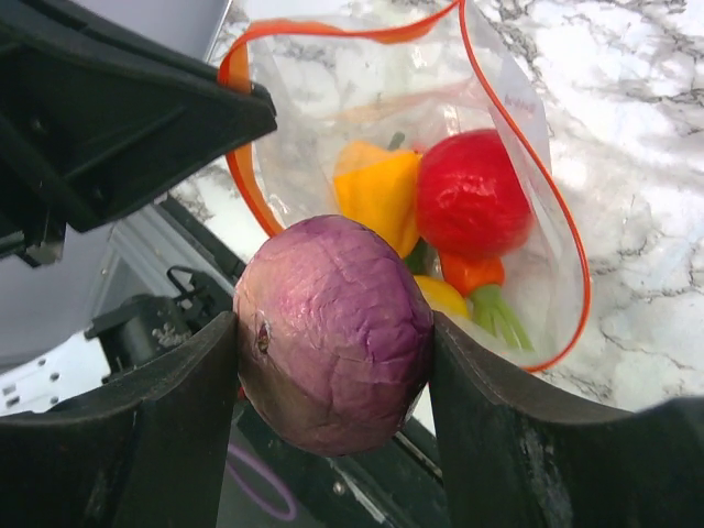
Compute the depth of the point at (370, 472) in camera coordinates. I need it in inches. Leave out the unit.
15.4

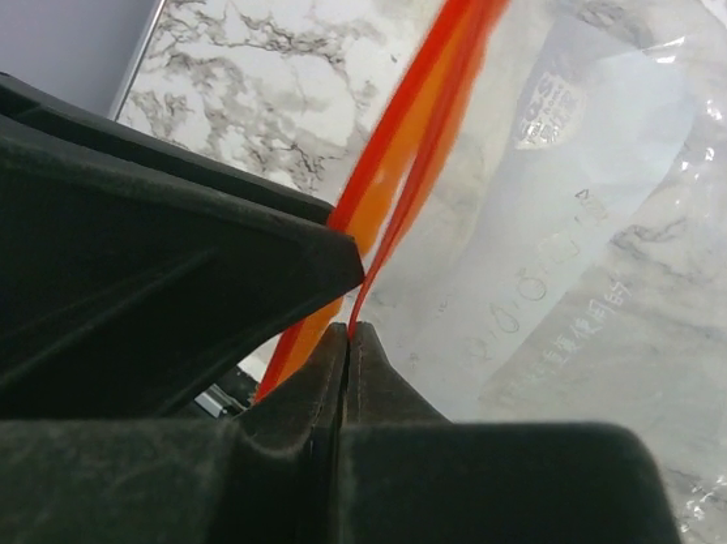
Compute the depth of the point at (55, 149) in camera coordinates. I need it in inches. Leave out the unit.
3.0

